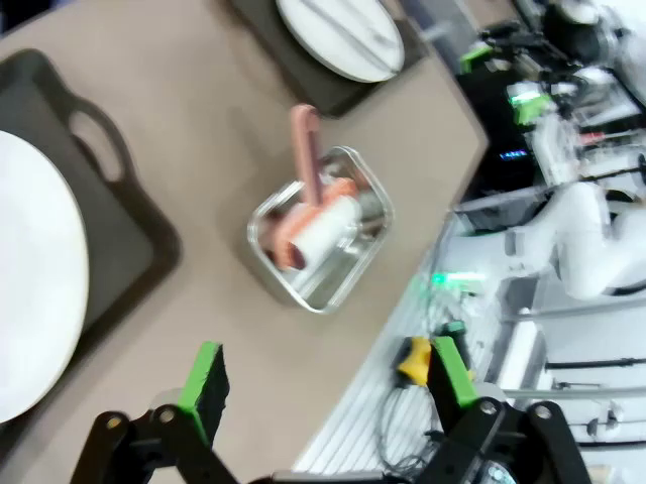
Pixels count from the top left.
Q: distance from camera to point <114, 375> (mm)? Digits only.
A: 283
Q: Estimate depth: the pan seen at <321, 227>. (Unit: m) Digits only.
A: 0.40
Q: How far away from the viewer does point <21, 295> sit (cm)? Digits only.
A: 23
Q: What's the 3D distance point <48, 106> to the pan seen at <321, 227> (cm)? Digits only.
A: 32
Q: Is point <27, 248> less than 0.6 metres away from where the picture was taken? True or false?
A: true
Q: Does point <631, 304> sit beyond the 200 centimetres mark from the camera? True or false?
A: false
